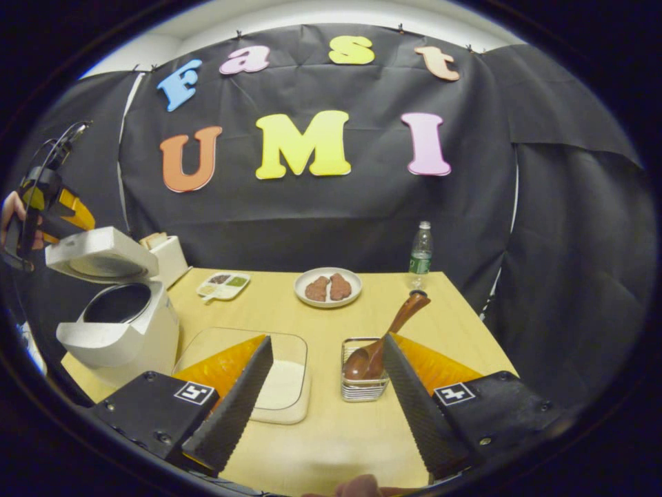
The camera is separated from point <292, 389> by 30.7 cm.
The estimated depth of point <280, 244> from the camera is 84.0 cm.
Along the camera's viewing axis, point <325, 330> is 48.1 cm out.
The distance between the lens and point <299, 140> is 73.8 cm.
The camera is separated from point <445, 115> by 66.4 cm.
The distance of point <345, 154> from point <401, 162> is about 21.1 cm.
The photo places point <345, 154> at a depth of 75.1 cm.
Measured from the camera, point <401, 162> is 74.3 cm away.
